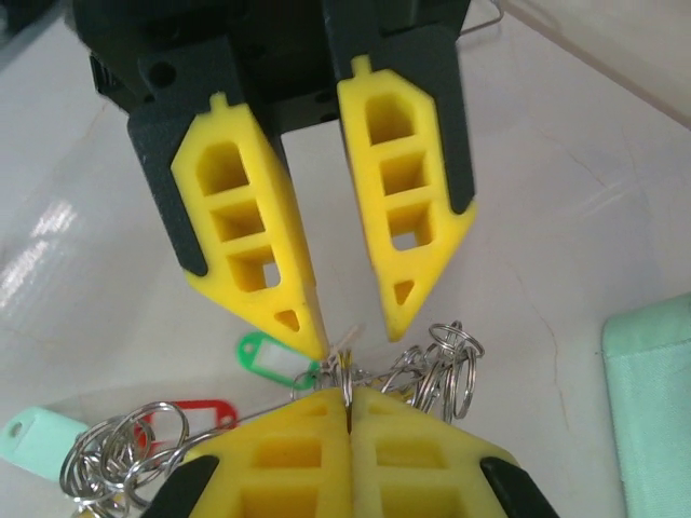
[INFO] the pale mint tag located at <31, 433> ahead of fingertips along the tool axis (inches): 2.4
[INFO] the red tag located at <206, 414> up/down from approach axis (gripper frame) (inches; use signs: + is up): -3.7
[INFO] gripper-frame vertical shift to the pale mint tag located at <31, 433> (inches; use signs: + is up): -3.1
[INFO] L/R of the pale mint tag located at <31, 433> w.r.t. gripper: left
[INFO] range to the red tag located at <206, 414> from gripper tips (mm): 146
